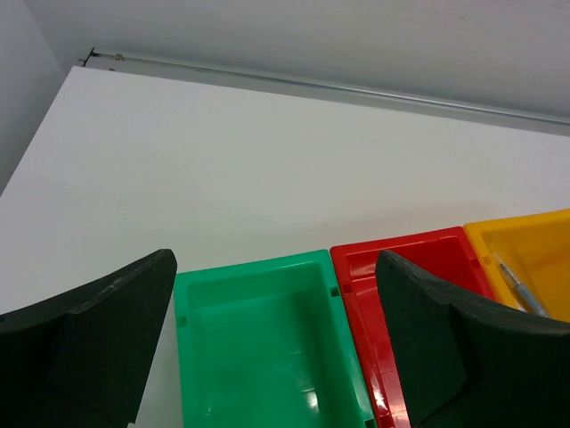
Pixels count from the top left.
[request] What's the range from the camera to the spot at 556,297, in centimeters? Answer in a sentence.
[reply] The spot at 556,297 sits about 33.3 cm away.
[request] What's the range from the camera to the spot at 294,327, in centimeters? Answer in a sentence.
[reply] The spot at 294,327 sits about 31.4 cm away.
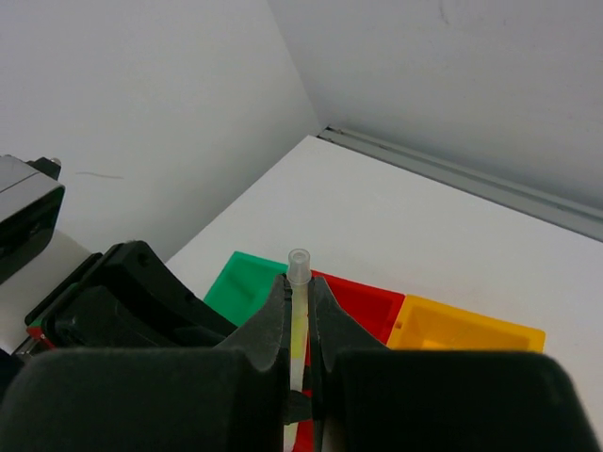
[request] What's the range from the camera to the spot at 556,208, in centimeters? Answer in a sentence.
[reply] The spot at 556,208 sits about 46.5 cm away.
[request] What's the range from the camera to the spot at 294,181, in centimeters? Answer in a sentence.
[reply] The spot at 294,181 sits about 68.4 cm away.
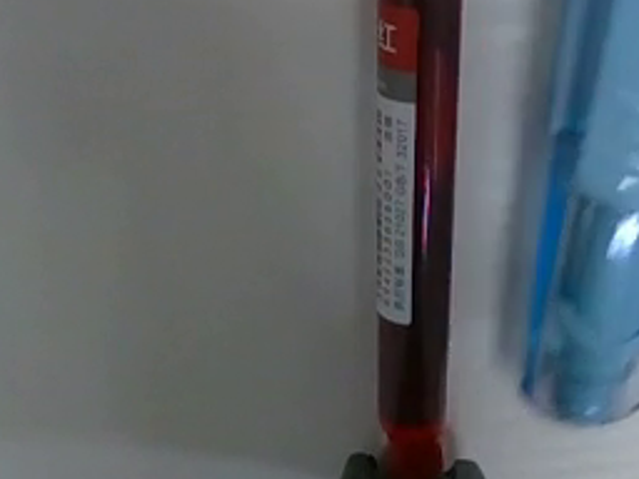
[request] What's the range from the camera to the spot at 36,310, in centimeters? Answer in a sentence.
[reply] The spot at 36,310 sits about 13.4 cm away.
[request] What's the range from the camera to the spot at 230,91, in centimeters? Answer in a sentence.
[reply] The spot at 230,91 sits about 11.9 cm away.
